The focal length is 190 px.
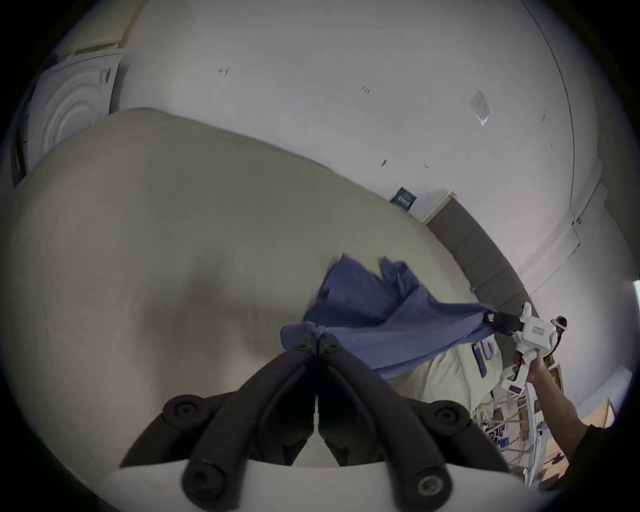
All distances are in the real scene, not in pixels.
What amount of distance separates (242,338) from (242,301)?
5.4 cm

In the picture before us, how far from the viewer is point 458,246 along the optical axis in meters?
0.99

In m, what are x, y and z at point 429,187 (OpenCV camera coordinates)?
(0.763, -0.483, 1.126)

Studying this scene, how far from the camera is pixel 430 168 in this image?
101.6 cm

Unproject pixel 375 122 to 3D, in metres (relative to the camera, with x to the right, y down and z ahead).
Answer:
(0.287, -0.696, 0.793)

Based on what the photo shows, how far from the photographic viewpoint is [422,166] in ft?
3.30

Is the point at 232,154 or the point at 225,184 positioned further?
the point at 232,154

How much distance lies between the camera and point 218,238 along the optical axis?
29.8 cm

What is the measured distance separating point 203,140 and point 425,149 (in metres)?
1.16

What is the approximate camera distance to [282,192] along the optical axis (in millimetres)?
508

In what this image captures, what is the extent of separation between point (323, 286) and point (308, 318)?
0.248 ft

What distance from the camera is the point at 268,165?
0.59m

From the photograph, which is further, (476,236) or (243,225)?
(476,236)

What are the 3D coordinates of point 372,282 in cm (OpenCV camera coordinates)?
(11.5, 5.7, 40.9)

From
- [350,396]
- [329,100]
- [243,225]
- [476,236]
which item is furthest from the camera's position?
[476,236]

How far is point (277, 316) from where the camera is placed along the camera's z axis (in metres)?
0.27

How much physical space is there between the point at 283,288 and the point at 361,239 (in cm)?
33.1

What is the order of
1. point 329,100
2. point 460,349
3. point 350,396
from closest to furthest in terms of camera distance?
point 350,396 → point 460,349 → point 329,100

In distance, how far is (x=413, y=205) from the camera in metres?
1.23

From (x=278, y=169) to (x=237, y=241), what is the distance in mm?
398

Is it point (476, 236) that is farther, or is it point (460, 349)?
point (476, 236)

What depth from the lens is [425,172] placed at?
3.400 feet

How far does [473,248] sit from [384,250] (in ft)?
2.55
